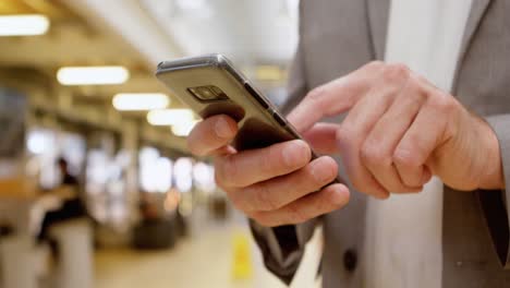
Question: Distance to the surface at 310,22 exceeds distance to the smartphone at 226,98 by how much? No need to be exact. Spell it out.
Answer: Two hundred nine millimetres

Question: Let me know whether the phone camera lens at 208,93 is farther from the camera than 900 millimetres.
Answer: No

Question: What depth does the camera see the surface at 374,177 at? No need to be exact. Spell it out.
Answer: Five hundred forty-eight millimetres

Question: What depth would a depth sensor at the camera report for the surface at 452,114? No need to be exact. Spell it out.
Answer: Five hundred fourteen millimetres

